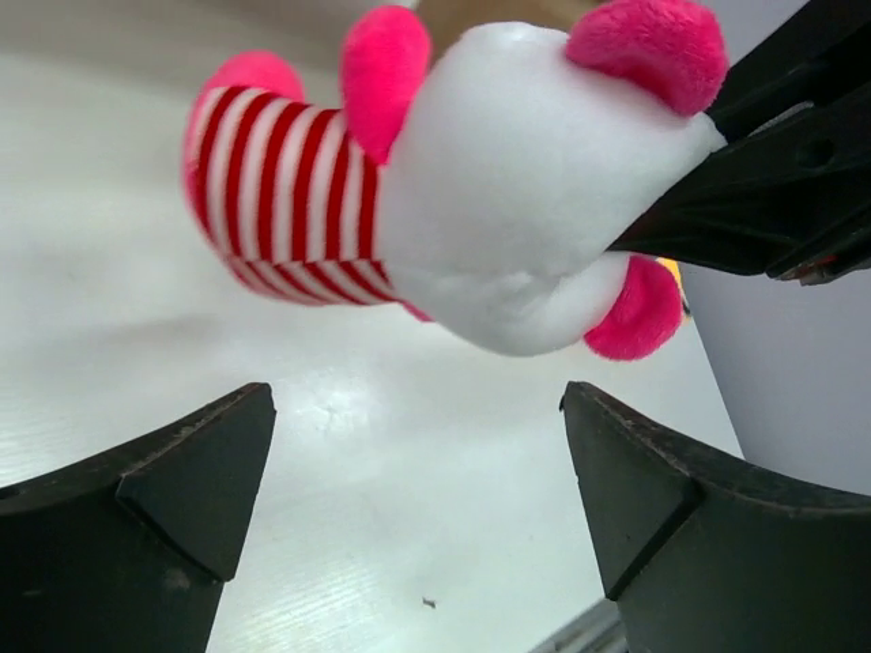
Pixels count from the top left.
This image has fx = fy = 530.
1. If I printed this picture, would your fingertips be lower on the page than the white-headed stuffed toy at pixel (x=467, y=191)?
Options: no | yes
yes
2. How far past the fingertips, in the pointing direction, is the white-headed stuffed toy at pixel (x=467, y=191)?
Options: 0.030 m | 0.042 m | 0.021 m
0.042 m
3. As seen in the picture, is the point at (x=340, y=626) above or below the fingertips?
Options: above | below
below
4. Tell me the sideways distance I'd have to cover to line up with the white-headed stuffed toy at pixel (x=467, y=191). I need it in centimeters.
right 1.4 cm
